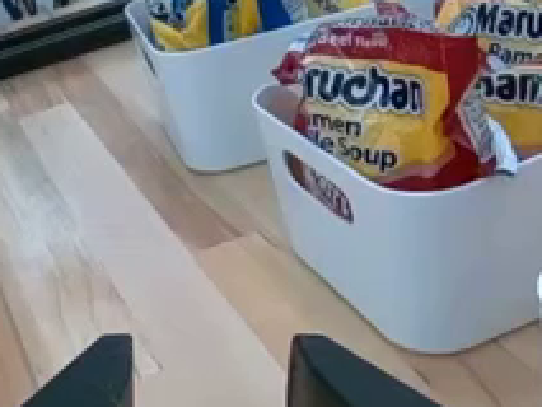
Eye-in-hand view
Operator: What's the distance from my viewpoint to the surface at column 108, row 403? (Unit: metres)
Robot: 0.08 m
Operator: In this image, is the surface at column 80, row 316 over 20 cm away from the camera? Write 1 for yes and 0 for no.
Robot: 1
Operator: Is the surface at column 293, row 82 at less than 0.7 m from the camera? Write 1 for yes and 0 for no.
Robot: 1
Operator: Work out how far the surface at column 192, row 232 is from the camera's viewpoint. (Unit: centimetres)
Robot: 45 cm
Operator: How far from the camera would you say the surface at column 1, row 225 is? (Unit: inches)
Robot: 19 in
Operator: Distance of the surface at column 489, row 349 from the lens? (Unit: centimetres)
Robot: 34 cm
